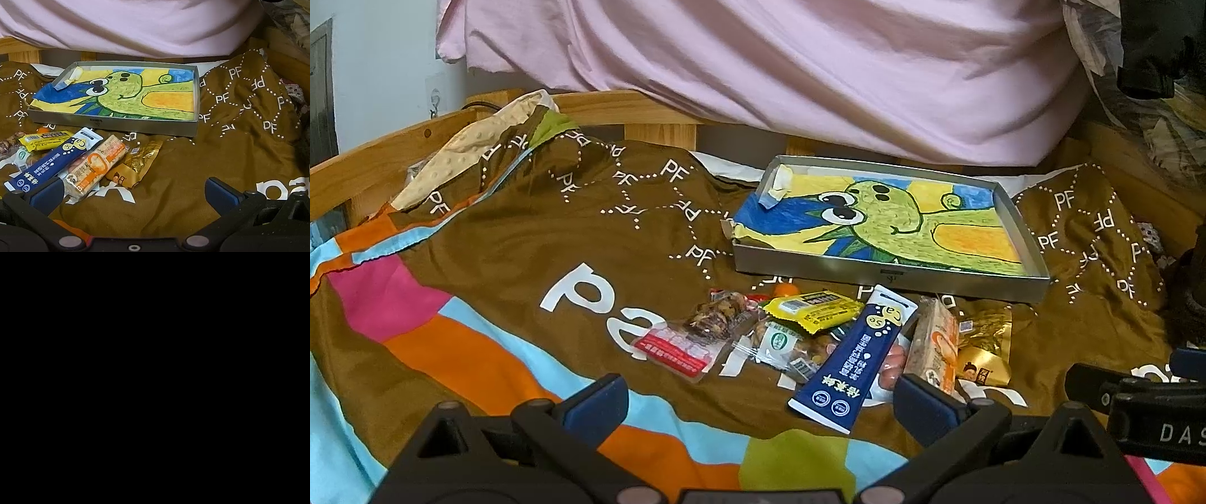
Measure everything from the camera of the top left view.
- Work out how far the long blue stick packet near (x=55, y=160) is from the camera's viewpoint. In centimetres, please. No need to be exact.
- Approx. 30 cm
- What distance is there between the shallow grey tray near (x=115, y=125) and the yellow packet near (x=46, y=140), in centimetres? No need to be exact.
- Approx. 13 cm
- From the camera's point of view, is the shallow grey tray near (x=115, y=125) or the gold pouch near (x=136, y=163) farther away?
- The shallow grey tray
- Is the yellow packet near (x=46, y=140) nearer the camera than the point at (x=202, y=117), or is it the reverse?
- The yellow packet near (x=46, y=140)
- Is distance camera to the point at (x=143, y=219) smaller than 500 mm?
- Yes
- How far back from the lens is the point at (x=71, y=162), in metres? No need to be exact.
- Approx. 0.31 m
